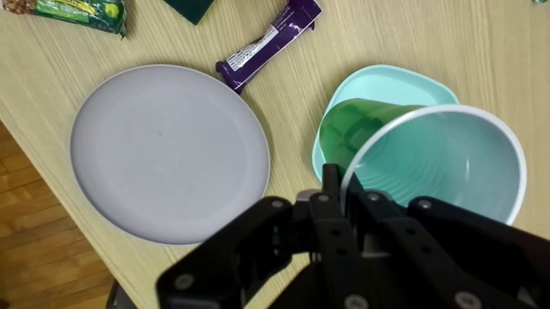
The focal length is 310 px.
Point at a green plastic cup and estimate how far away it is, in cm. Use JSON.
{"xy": [440, 151], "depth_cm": 18.7}
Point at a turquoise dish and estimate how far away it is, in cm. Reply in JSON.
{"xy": [383, 83], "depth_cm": 41.5}
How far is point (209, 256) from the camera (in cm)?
9.6
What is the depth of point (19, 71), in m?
0.39
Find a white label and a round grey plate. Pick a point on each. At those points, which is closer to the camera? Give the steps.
White label: at (239, 58), depth ≈ 38.2 cm
Round grey plate: at (170, 150), depth ≈ 43.3 cm
Comparison: 38.2 < 43.3
Closer to the camera: white label
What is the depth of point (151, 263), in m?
0.50
